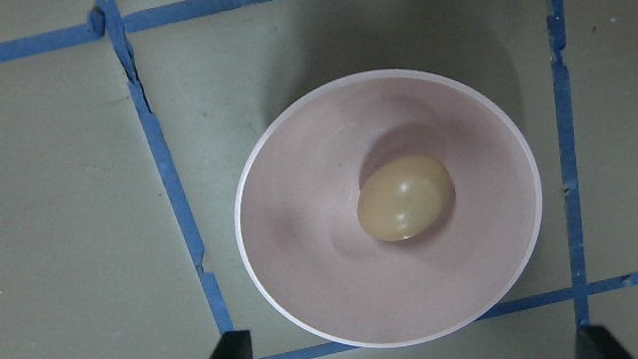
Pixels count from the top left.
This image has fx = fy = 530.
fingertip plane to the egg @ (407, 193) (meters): 0.13
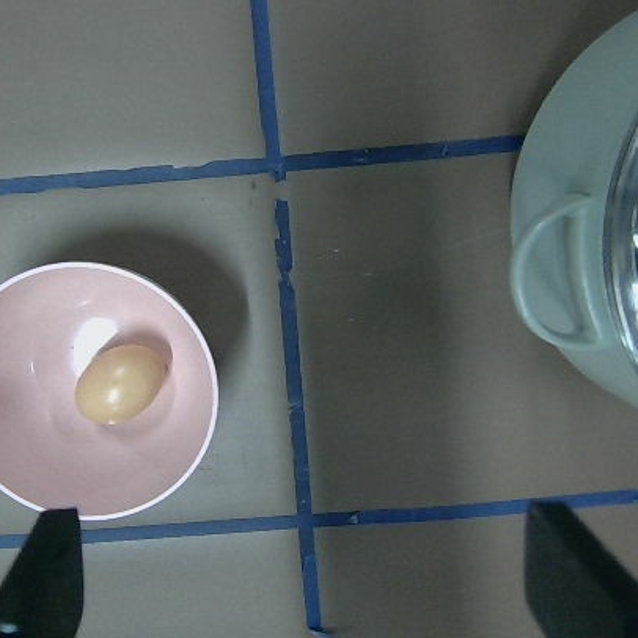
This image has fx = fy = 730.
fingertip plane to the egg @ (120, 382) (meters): 0.27
